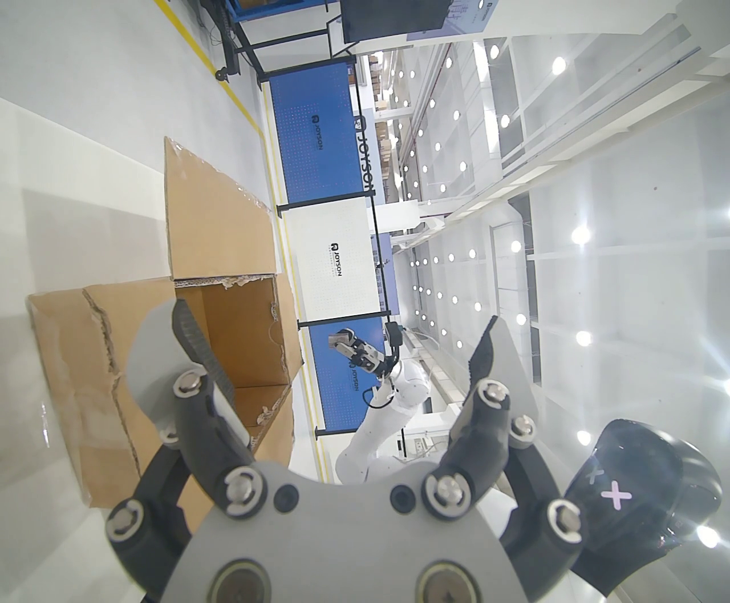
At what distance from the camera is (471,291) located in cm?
643.1

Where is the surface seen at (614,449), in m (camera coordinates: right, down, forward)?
(0.439, 0.235, 0.417)

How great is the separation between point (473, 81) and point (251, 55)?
429.6 centimetres

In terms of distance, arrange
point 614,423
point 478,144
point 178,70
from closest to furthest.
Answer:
1. point 614,423
2. point 178,70
3. point 478,144

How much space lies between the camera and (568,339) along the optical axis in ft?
14.24

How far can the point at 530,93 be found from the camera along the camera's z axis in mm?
3984

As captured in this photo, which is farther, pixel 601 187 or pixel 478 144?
pixel 478 144

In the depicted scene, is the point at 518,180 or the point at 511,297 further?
the point at 511,297

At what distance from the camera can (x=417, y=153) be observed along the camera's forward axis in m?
7.04

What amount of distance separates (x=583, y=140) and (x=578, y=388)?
366.3cm

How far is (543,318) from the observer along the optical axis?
15.550 feet

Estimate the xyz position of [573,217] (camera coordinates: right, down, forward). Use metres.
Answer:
(3.423, -1.350, 3.996)

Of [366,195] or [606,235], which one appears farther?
[606,235]

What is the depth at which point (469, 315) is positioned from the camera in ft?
21.64

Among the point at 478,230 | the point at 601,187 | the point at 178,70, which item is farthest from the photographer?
the point at 478,230

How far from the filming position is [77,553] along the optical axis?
0.772ft

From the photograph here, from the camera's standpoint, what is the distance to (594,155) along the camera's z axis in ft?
11.71

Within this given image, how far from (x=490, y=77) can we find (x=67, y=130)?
21.440 ft

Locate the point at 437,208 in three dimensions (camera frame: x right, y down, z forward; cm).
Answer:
(191.6, -213.2, 588.1)

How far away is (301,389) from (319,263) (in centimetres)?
157.2

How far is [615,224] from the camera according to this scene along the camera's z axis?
3475 millimetres

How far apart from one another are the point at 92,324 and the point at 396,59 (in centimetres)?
818.3

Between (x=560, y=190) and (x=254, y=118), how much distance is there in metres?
4.53
